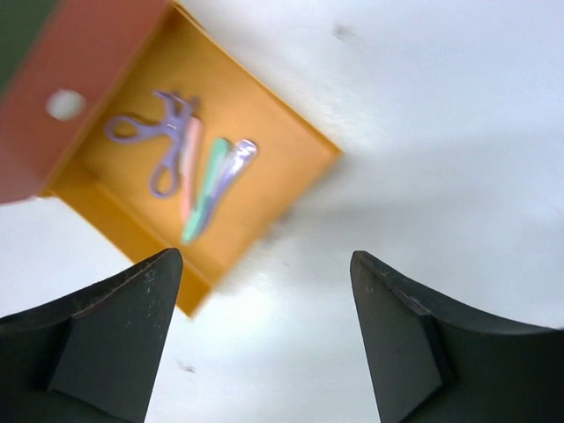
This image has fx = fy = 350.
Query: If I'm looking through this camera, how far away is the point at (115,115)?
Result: 31.6 centimeters, roughly.
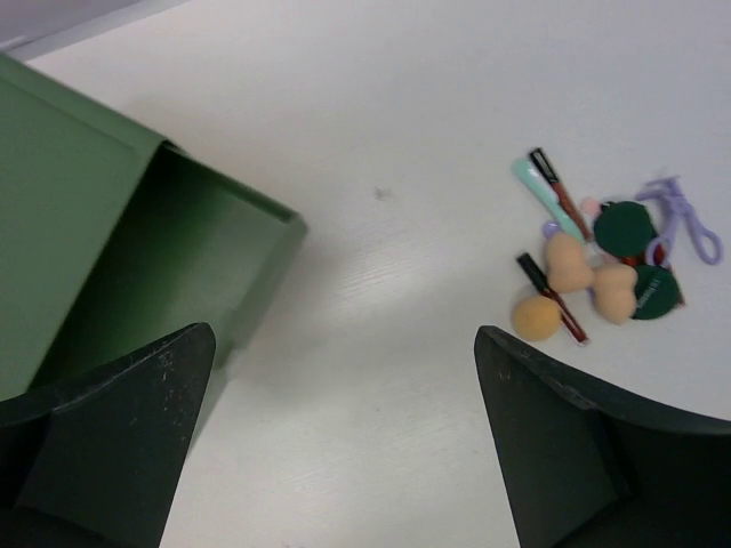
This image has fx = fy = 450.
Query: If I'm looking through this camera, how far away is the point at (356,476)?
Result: 42.8 centimeters, roughly.
